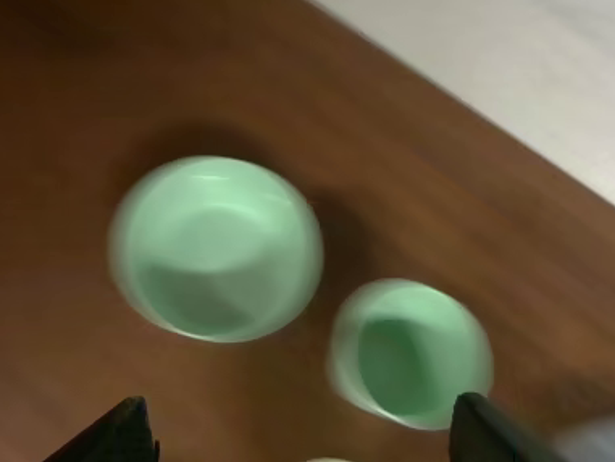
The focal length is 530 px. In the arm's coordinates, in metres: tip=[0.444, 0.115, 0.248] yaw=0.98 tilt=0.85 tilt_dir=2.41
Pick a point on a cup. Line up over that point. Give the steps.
Cup: at (412, 357)
Spot straight below the gripper: (241, 440)
Gap right in the picture ≈ 0.107 m
Gap up in the picture ≈ 0.051 m
Picture right, in the arm's axes = (cos(yaw), sin(yaw)) = (cos(0.98), sin(0.98)) = (0.557, 0.830)
Picture up, in the arm's axes = (-sin(yaw), cos(yaw)) = (-0.830, 0.557)
Move = gap right · picture right + gap up · picture up = 0.107 · (0.557, 0.830) + 0.051 · (-0.830, 0.557) = (0.017, 0.117) m
Goal = tip + move = (0.444, 0.115) + (0.017, 0.117) = (0.461, 0.232) m
Distance to move = √(0.017² + 0.117²) = 0.118 m
Already lined up (within 0.02 m)? 0.118 ≥ 0.02, so no
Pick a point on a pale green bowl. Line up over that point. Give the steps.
Pale green bowl: at (215, 238)
Spot straight below the gripper: (241, 440)
Gap right in the picture ≈ -0.025 m
Gap up in the picture ≈ 0.133 m
Picture right, in the arm's axes = (cos(yaw), sin(yaw)) = (cos(0.98), sin(0.98)) = (0.557, 0.830)
Picture up, in the arm's axes = (-sin(yaw), cos(yaw)) = (-0.830, 0.557)
Move = gap right · picture right + gap up · picture up = -0.025 · (0.557, 0.830) + 0.133 · (-0.830, 0.557) = (-0.124, 0.053) m
Goal = tip + move = (0.444, 0.115) + (-0.124, 0.053) = (0.320, 0.168) m
Distance to move = √((-0.124)² + 0.053²) = 0.135 m
Already lined up (within 0.02 m)? 0.135 ≥ 0.02, so no
